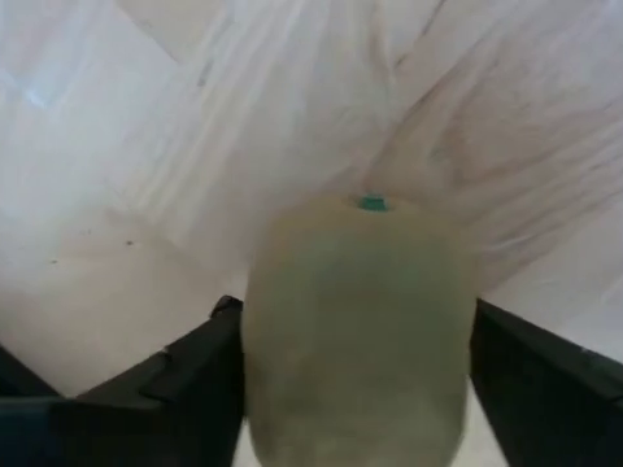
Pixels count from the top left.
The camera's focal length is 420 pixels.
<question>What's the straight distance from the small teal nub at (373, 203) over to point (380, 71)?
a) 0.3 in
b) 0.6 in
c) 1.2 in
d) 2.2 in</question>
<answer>c</answer>
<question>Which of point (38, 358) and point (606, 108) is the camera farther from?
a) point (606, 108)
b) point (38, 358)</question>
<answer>b</answer>
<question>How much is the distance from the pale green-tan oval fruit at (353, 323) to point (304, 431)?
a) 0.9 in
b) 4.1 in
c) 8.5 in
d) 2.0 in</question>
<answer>a</answer>
